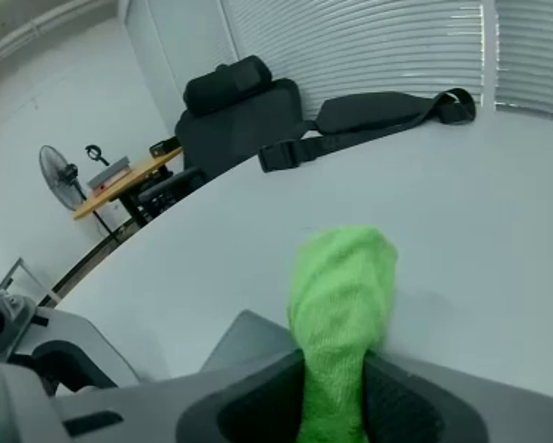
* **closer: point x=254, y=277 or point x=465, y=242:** Point x=465, y=242
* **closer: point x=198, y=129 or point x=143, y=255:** Point x=143, y=255
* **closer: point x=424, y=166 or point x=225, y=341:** Point x=225, y=341
